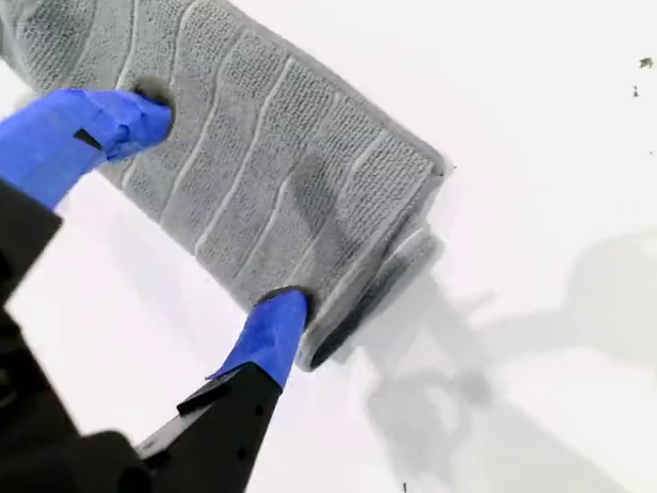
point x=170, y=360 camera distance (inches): 10.9
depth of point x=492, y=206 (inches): 6.8
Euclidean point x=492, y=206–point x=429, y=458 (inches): 4.7
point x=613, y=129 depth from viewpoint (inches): 5.9
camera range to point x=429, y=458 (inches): 8.6
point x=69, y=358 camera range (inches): 12.7
